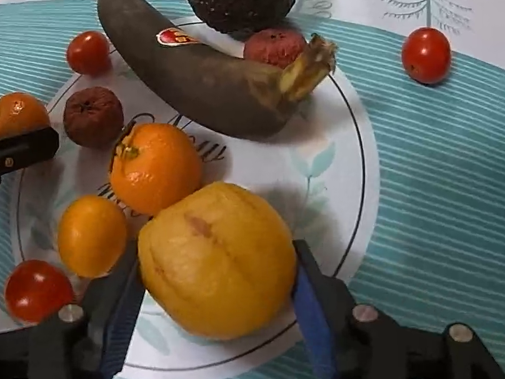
Question: To grasp the yellow citrus, what opening width is needed?
1: 2.2 cm
2: 9.5 cm
3: 4.6 cm
Answer: 3

Question: Give me the depth of the yellow citrus.
1: 8.8 cm
2: 4.6 cm
Answer: 1

